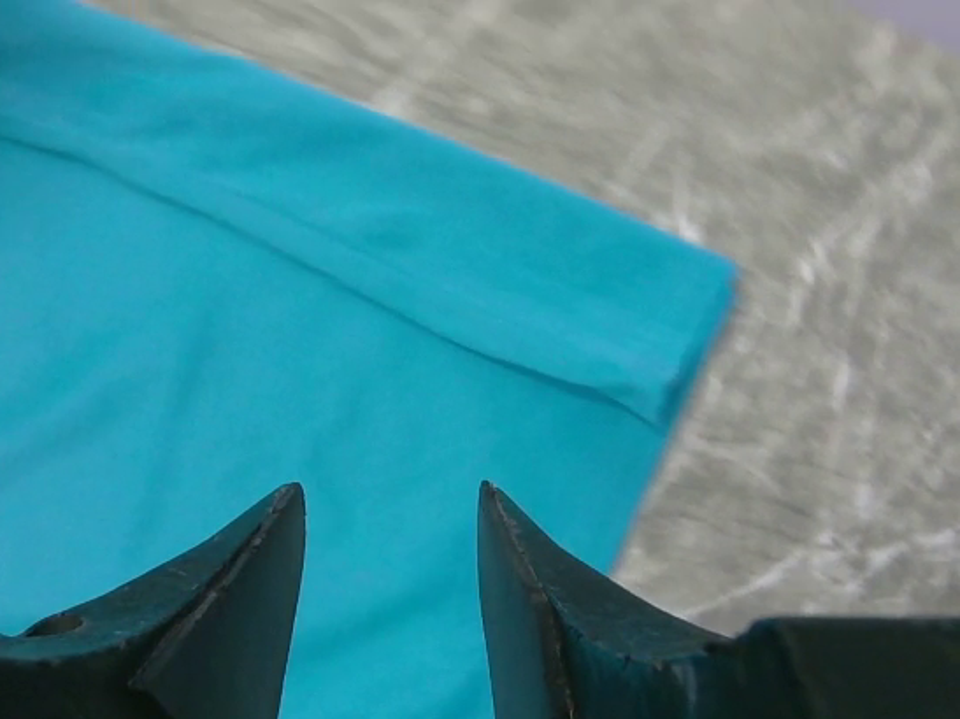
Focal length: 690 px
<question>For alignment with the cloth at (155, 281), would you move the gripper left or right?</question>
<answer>For the cloth at (155, 281), it's left.</answer>
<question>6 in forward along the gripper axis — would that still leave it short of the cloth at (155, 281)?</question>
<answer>Yes</answer>
